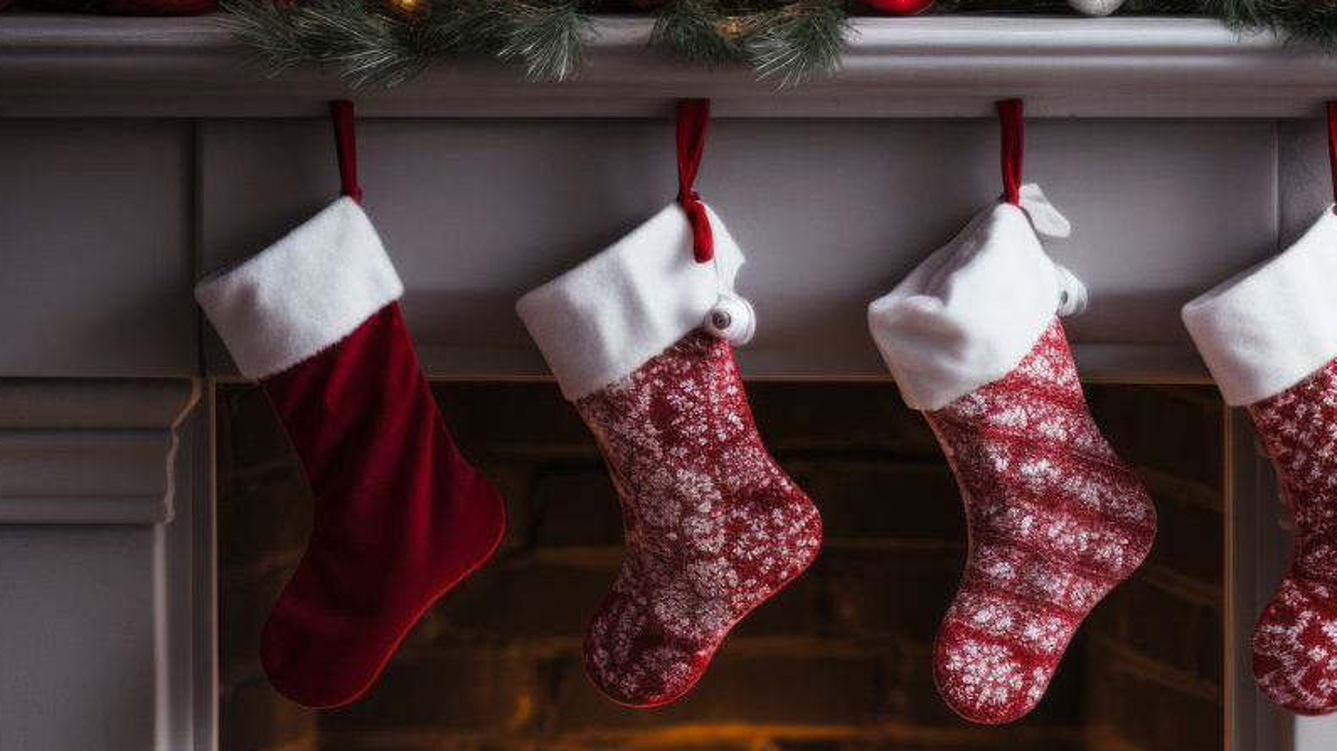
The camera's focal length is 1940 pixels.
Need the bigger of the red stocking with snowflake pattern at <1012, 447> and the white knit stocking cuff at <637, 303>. the red stocking with snowflake pattern
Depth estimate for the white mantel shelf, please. 1.61 m
